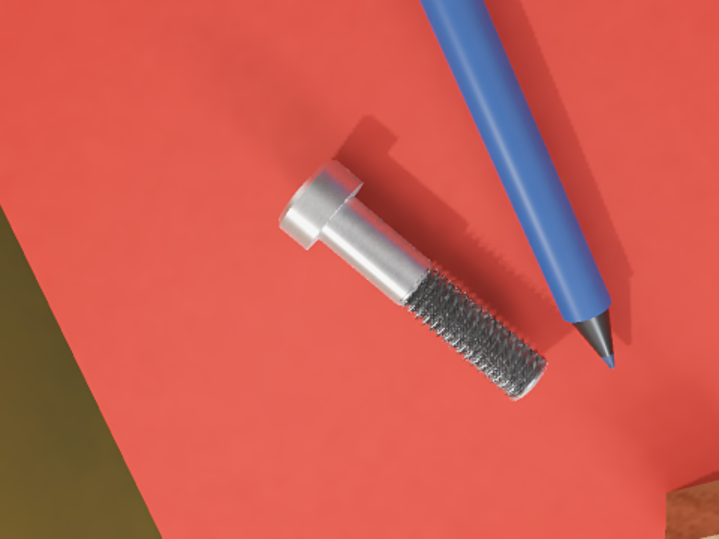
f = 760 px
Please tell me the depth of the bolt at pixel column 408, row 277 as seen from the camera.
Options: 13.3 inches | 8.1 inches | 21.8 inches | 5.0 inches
8.1 inches

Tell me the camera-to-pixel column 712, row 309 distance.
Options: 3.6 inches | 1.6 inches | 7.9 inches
7.9 inches

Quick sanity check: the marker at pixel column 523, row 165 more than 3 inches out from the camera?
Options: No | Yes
Yes

